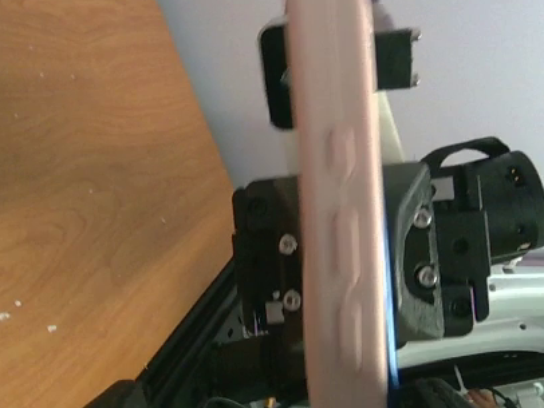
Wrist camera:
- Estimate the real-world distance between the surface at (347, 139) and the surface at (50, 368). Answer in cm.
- About 33.6 cm, straight-line.
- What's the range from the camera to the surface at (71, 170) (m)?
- I'd estimate 0.432 m.
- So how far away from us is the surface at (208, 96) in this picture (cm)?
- Its depth is about 77.0 cm.
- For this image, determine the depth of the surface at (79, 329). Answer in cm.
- 38.2 cm from the camera.
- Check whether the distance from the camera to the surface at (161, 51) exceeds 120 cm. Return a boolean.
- False
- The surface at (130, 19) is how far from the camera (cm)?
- Maybe 62.1 cm.
